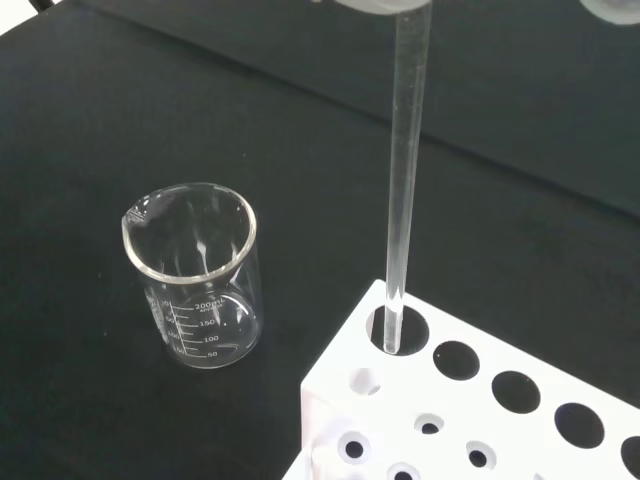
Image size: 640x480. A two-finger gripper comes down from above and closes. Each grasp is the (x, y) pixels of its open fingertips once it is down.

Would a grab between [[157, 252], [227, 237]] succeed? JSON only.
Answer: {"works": false, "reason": "too_narrow"}

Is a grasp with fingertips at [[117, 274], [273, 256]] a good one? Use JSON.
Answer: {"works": true}

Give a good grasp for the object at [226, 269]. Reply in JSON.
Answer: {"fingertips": [[115, 280], [275, 243]]}

